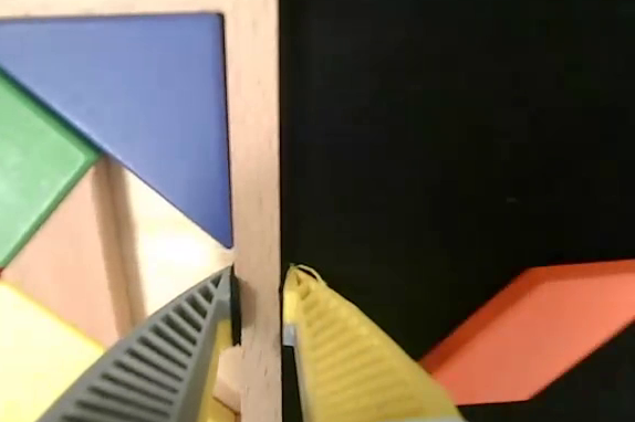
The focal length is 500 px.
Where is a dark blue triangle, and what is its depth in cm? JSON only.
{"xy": [137, 81], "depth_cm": 10.3}
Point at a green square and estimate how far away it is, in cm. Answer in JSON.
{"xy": [4, 160], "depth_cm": 11.0}
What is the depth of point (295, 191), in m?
0.112
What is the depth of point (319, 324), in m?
0.104
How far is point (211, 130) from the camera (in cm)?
10.7
